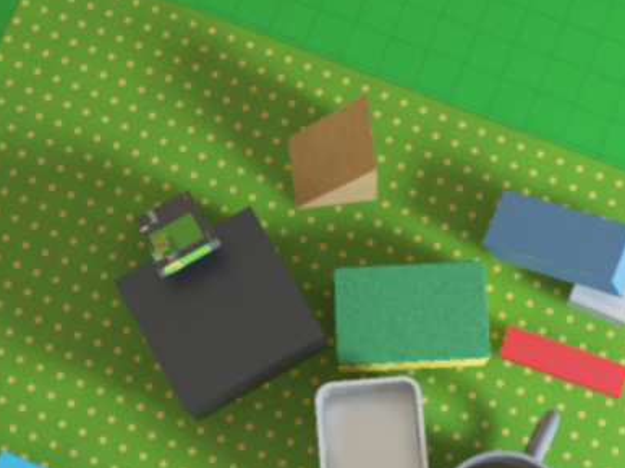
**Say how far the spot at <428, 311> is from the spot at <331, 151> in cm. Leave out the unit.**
12.7

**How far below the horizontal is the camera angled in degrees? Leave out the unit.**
77

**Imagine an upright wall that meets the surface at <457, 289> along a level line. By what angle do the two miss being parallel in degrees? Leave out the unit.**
90

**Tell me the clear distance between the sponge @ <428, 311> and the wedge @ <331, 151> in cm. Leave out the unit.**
5.2

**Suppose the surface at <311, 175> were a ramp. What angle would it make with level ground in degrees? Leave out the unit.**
55

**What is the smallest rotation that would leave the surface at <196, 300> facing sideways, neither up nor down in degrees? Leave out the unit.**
90

